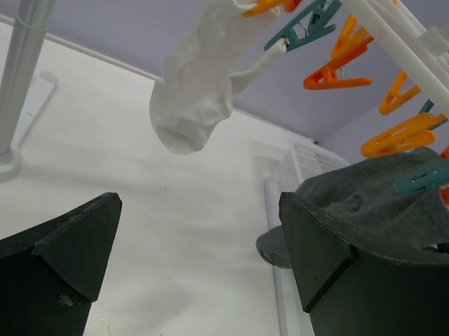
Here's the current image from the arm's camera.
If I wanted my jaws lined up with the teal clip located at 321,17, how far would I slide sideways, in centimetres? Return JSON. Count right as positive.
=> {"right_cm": 9.2}
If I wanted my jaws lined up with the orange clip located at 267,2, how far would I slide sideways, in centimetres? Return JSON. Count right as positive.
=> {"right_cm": 5.2}
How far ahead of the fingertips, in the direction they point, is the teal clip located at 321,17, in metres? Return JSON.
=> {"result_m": 0.148}
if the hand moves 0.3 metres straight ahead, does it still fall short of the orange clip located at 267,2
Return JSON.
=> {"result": false}
